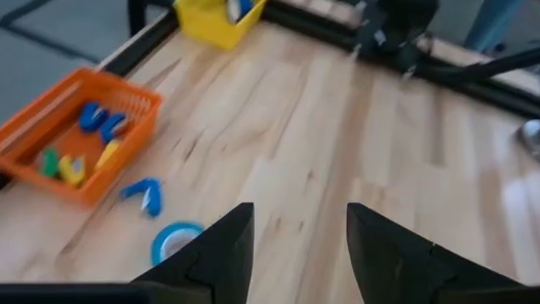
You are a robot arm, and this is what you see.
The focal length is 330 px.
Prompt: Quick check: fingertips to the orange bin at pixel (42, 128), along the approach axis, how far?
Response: Approximately 257 millimeters

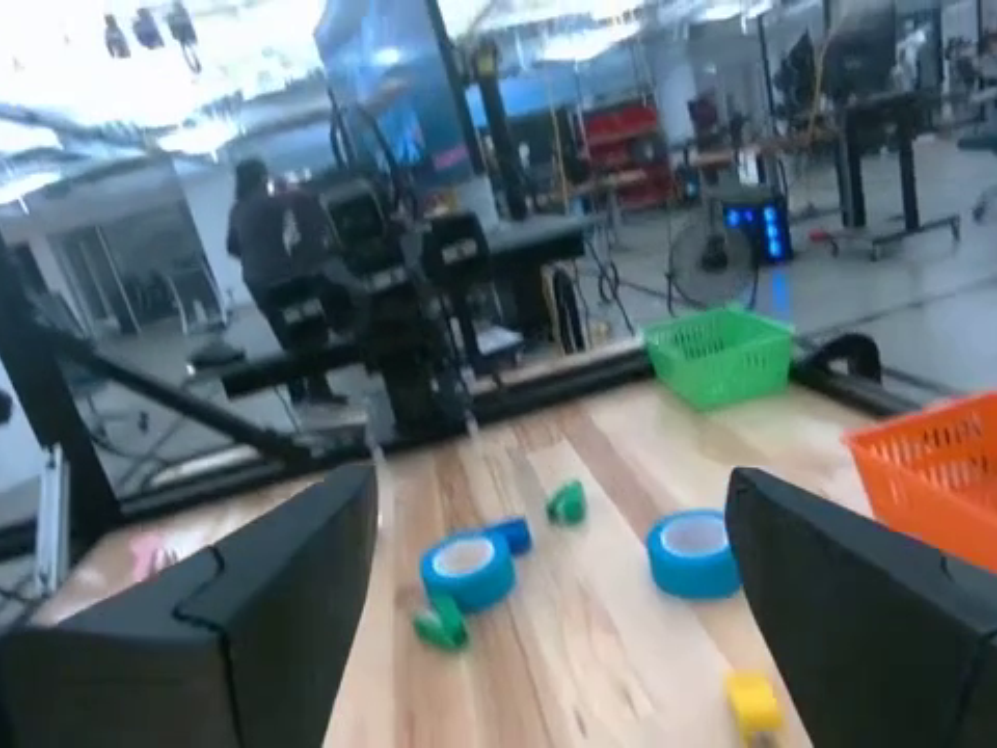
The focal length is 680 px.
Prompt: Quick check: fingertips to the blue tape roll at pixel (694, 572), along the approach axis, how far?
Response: Approximately 228 millimeters

